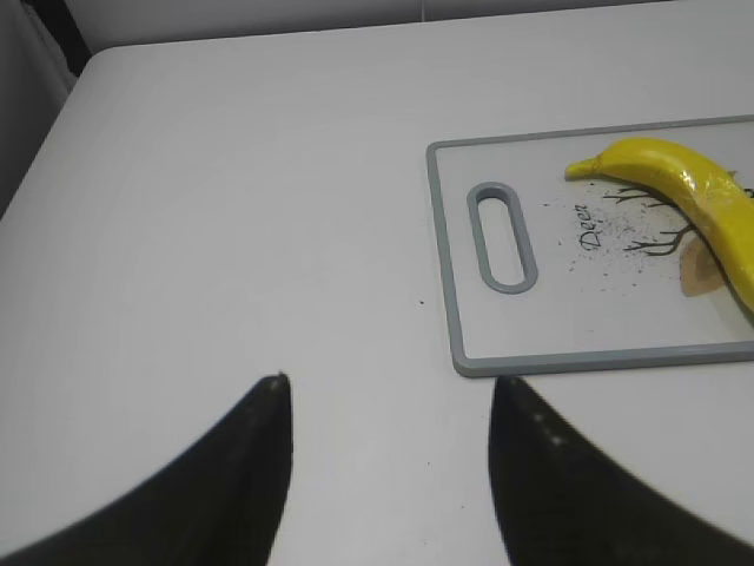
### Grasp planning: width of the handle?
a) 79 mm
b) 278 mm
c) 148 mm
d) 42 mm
d

